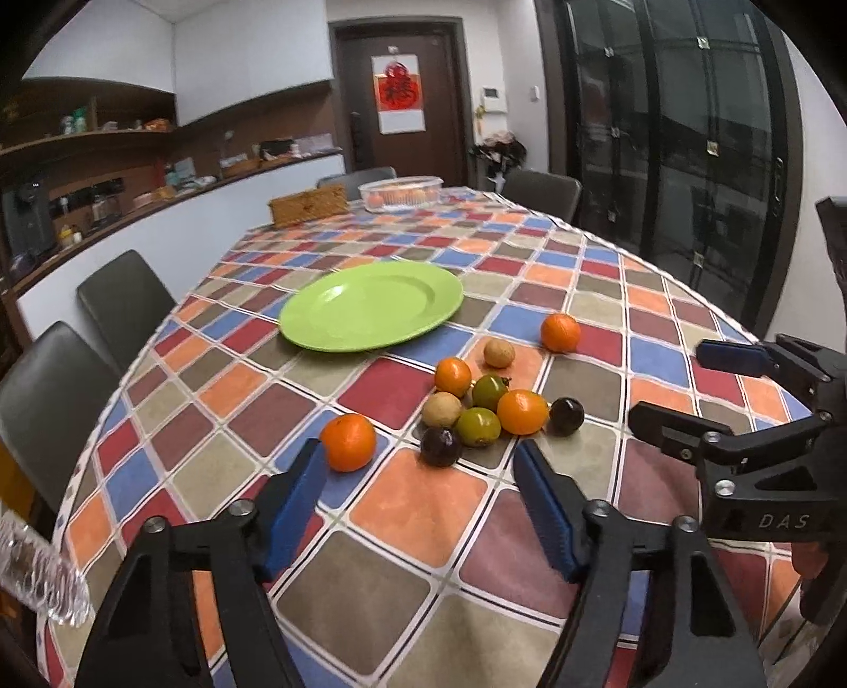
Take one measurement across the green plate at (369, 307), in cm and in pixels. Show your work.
Actual size ≈ 21.7 cm
Edges: (279, 325), (462, 287)
Size in the image = √((462 - 279)² + (325 - 287)²) = 187 px
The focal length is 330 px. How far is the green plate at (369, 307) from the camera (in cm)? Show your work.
Distance from the camera = focal length × actual size / size in the image = 330 × 21.7 / 187 = 38.3 cm
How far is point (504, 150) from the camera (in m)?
1.834
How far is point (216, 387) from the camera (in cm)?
29.8
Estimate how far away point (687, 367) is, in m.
0.253
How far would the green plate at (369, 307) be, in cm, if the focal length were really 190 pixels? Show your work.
Distance from the camera = focal length × actual size / size in the image = 190 × 21.7 / 187 = 22.0 cm
